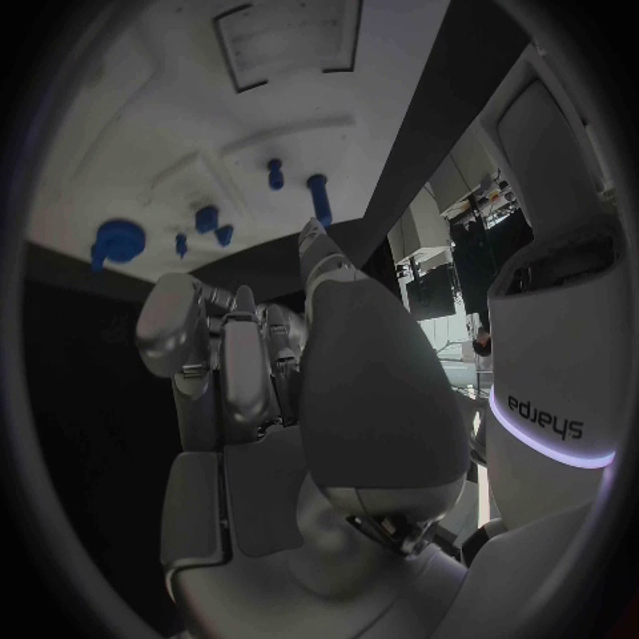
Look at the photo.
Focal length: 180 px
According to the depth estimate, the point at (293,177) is 15.7 cm from the camera.
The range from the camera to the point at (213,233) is 20.5 cm.
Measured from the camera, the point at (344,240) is 35.2 cm away.
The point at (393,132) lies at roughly 12.8 cm from the camera.
